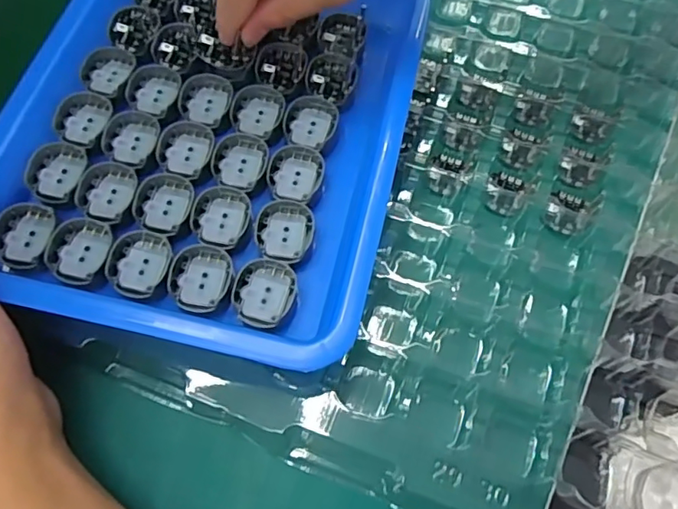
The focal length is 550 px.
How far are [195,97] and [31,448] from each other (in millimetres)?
168

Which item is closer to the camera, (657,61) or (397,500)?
(397,500)

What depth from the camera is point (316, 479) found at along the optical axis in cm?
23.1

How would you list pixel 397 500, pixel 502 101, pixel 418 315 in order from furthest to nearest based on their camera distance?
pixel 502 101 > pixel 418 315 > pixel 397 500

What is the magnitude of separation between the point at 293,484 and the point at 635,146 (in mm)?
248

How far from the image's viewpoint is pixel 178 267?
9.09 inches

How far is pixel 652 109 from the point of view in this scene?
0.308m

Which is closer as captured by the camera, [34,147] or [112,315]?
[112,315]

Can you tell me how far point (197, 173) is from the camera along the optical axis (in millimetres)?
251

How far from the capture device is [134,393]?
0.244m

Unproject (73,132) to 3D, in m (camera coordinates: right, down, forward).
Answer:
(-0.125, -0.057, 0.257)

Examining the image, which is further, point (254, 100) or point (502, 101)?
point (502, 101)

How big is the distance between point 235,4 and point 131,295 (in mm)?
131

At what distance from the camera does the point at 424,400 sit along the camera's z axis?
243mm

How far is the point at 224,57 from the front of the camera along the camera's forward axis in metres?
0.268

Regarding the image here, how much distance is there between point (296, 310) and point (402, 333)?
58 millimetres

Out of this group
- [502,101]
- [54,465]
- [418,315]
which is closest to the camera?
[54,465]

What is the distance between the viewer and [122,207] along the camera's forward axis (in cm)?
24.4

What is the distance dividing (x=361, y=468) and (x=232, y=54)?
7.95 inches

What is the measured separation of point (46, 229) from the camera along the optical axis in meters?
0.238

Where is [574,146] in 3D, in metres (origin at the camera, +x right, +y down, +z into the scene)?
(0.129, -0.059, 0.300)

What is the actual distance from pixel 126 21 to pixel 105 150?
3.06 inches

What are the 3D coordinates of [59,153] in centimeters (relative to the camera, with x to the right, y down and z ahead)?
(-12.8, -4.6, 25.1)
